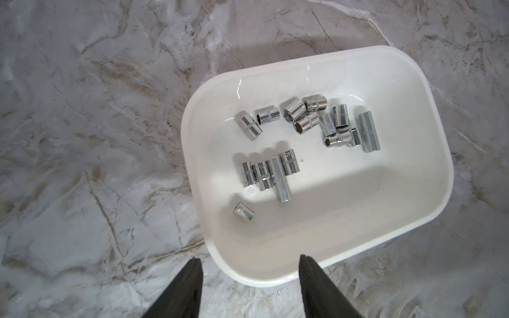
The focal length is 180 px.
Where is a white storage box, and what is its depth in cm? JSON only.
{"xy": [189, 154], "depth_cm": 13.6}
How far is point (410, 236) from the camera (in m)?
0.23
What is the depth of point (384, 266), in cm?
22.2
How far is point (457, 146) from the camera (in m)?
0.26
